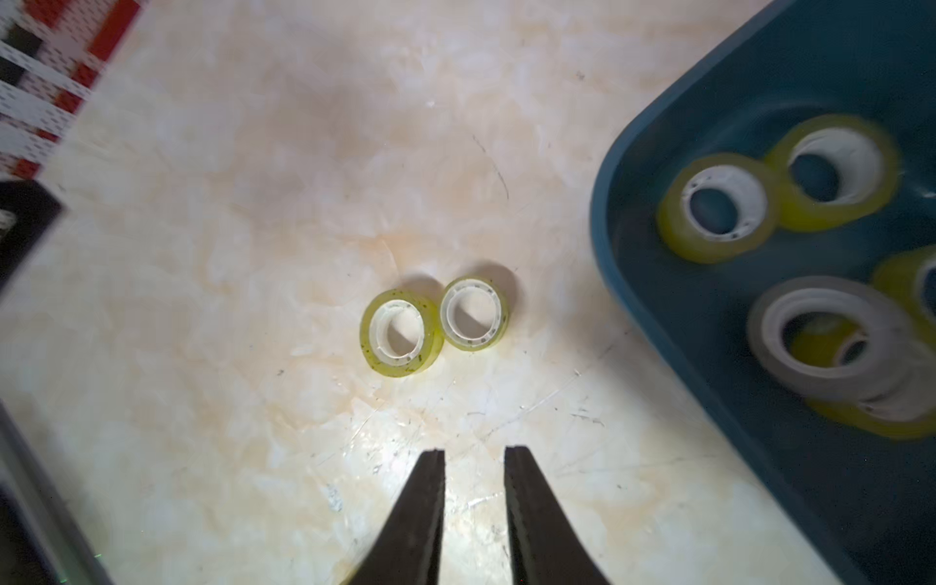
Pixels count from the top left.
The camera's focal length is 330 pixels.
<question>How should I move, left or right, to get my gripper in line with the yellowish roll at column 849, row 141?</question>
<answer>Right.</answer>
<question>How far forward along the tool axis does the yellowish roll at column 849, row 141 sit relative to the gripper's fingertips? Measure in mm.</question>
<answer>Approx. 107 mm.</answer>
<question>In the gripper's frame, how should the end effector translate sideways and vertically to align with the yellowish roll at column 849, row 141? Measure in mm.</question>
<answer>Right: 180 mm / up: 77 mm.</answer>
